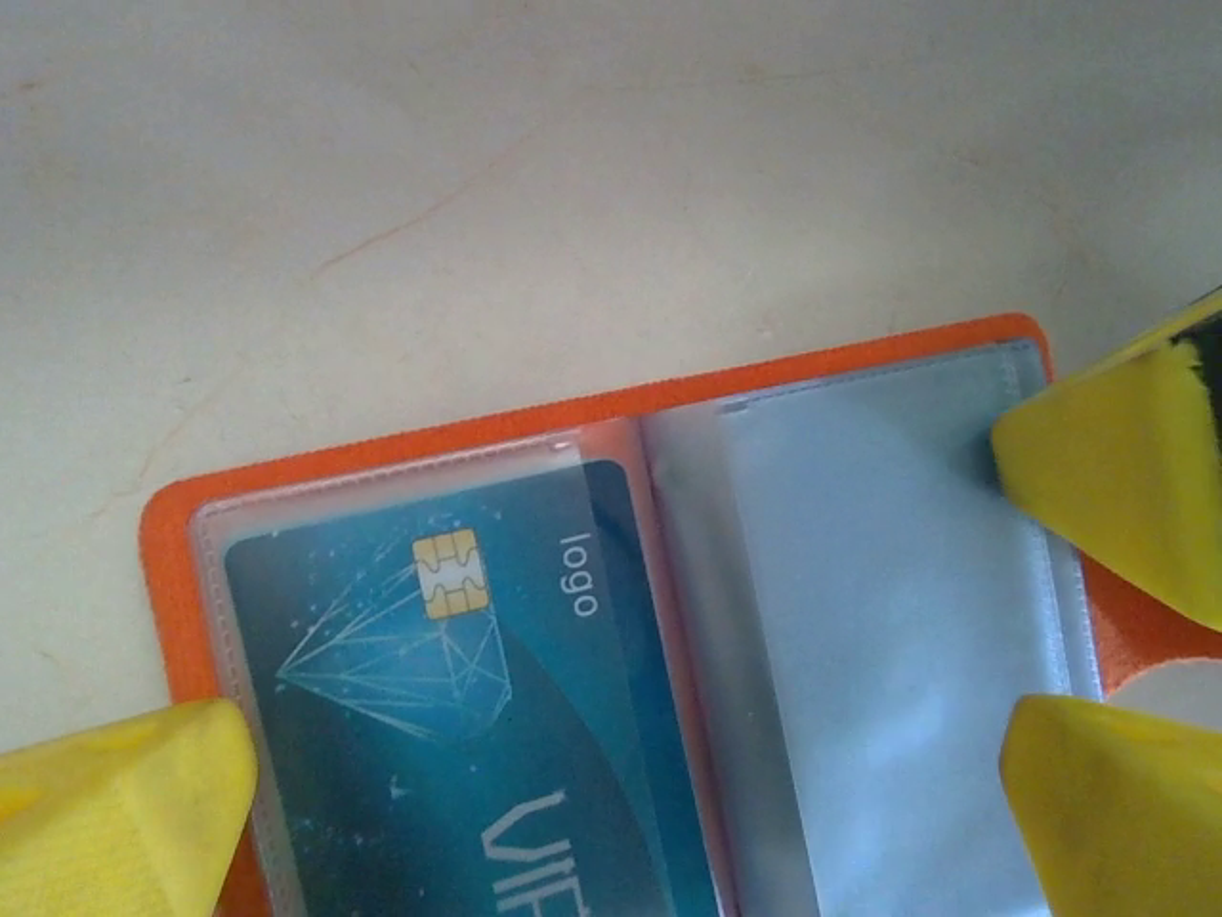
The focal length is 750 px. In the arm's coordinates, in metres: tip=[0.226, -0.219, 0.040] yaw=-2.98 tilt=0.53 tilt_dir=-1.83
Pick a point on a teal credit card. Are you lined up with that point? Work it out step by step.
Teal credit card: at (472, 746)
Where the gripper would land: (587, 686)
Error right in the picture ~ -0.018 m
Error up in the picture ~ -0.008 m
Picture right, in the arm's axes = (cos(yaw), sin(yaw)) = (cos(-2.98), sin(-2.98)) = (-0.987, -0.161)
Picture up, in the arm's axes = (-sin(yaw), cos(yaw)) = (0.161, -0.987)
Move = error right * picture right + error up * picture up = -0.018 * (-0.987, -0.161) + (-0.008) * (0.161, -0.987) = (0.016, 0.011) m
Goal = tip + move = (0.226, -0.219) + (0.016, 0.011) = (0.242, -0.208) m
Length of the move = sqrt(0.016**2 + 0.011**2) = 0.019 m
Lined up (within 0.02 m)? 0.019 < 0.02, so yes
